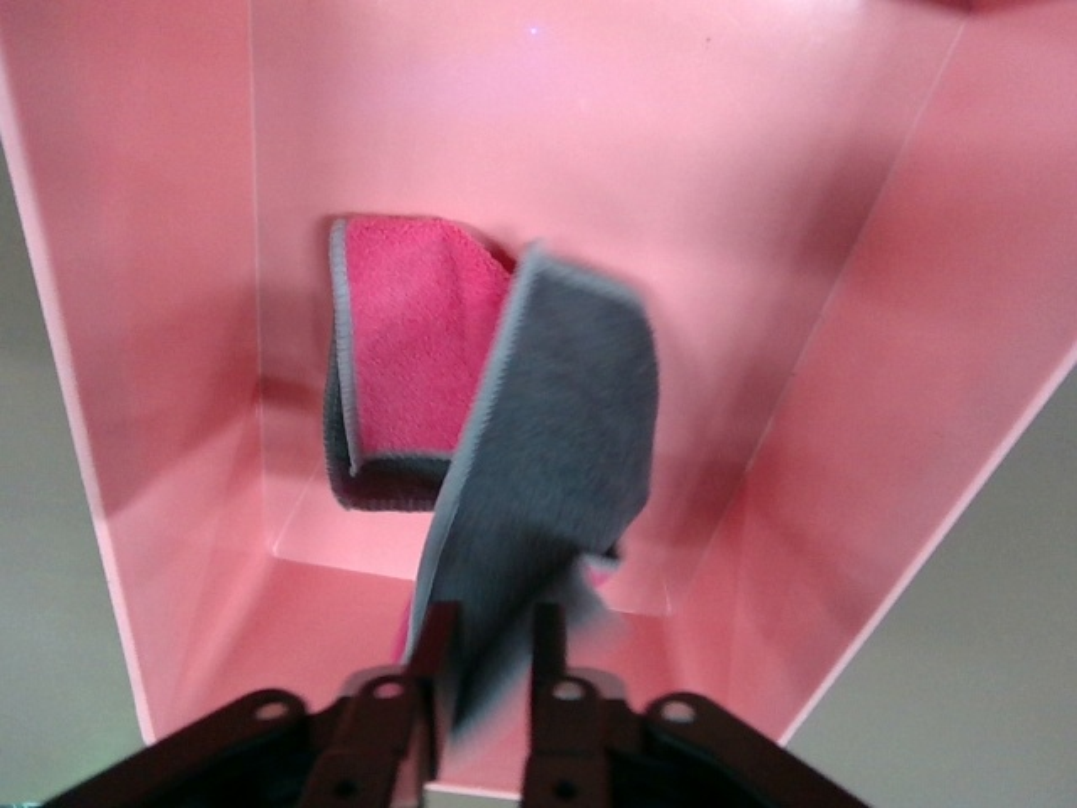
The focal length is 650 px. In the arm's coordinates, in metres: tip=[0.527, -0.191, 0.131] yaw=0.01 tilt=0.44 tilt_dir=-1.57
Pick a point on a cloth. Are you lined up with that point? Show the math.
Cloth: at (505, 419)
Where the gripper would land: (499, 643)
Offset right in the image: about 0.001 m
Offset up in the image: about 0.035 m
Image right, in the arm's axes = (cos(yaw), sin(yaw)) = (cos(0.01), sin(0.01)) = (1.000, 0.010)
Image up, in the arm's axes = (-sin(yaw), cos(yaw)) = (-0.010, 1.000)
Move = offset right * image right + offset up * image up = 0.001 * (1.000, 0.010) + 0.035 * (-0.010, 1.000) = (0.001, 0.035) m
Target = tip + move = (0.527, -0.191) + (0.001, 0.035) = (0.528, -0.156) m
Distance to move = sqrt(0.001^2 + 0.035^2) = 0.035 m
Lined up (within 0.02 m)? 0.035 >= 0.02, so no
